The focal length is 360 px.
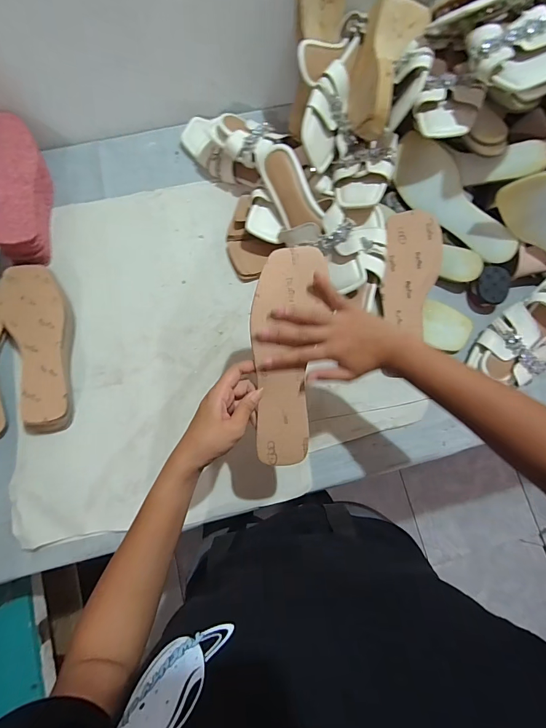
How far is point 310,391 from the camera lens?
1.802 ft

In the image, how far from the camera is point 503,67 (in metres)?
0.439

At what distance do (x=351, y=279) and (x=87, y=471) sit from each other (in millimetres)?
475

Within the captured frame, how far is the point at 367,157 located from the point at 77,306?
507 millimetres

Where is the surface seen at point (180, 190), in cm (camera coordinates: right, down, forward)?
(-16.4, -30.7, 63.3)

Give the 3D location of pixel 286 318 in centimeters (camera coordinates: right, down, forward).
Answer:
(1.4, -4.8, 38.0)

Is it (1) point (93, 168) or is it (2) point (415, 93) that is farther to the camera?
(1) point (93, 168)

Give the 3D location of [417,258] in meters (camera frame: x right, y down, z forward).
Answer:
(0.224, -0.163, 0.552)

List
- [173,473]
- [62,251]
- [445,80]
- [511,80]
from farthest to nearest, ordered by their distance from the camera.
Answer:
[62,251], [445,80], [511,80], [173,473]

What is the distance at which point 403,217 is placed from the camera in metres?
0.562

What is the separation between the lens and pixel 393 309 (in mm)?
550

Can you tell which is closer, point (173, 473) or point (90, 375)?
point (173, 473)

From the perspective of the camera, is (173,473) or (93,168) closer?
(173,473)

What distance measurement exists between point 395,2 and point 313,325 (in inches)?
20.00

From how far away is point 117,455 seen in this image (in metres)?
0.515

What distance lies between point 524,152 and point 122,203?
0.629 meters

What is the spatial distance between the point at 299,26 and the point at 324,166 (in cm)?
18.2

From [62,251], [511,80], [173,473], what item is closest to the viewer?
[173,473]

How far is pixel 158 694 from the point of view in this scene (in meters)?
0.174

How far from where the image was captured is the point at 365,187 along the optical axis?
55.0cm

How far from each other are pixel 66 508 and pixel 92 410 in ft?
0.447

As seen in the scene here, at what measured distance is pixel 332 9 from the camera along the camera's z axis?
1.696 ft

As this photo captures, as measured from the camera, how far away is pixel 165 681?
0.178 metres
